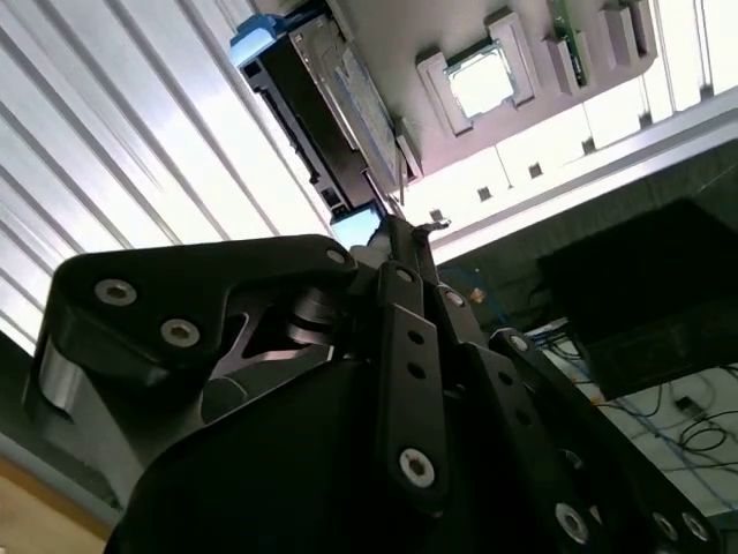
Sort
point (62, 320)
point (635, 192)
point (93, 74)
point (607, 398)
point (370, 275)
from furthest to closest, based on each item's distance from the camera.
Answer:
point (635, 192)
point (607, 398)
point (93, 74)
point (370, 275)
point (62, 320)

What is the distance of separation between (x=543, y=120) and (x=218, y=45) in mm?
222

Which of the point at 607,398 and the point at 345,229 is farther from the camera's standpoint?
the point at 607,398

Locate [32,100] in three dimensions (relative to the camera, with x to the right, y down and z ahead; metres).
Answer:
(-0.234, -0.121, 0.315)

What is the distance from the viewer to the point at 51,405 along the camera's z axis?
0.080 meters

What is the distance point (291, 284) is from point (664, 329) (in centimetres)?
106.7

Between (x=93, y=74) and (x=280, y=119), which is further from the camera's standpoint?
(x=93, y=74)

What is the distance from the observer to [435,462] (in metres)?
0.066

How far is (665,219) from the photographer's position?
3.741ft

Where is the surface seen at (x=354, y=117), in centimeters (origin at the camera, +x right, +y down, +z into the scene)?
(-0.5, -6.6, 19.2)

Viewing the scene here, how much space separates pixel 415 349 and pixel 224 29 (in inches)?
11.09

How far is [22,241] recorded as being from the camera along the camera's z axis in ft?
1.235

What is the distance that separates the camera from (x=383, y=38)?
0.283m

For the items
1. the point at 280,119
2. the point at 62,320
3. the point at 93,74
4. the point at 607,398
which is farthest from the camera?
the point at 607,398

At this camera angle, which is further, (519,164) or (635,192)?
(635,192)

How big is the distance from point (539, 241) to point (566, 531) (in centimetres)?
128.3

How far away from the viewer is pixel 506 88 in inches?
11.24

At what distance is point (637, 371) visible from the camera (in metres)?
1.015

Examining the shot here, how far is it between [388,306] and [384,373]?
0.076 feet

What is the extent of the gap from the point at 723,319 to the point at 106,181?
43.61 inches

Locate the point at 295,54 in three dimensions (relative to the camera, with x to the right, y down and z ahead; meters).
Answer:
(-0.025, -0.075, 0.155)

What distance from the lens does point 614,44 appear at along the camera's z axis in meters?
0.276

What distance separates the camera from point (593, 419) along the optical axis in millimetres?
101
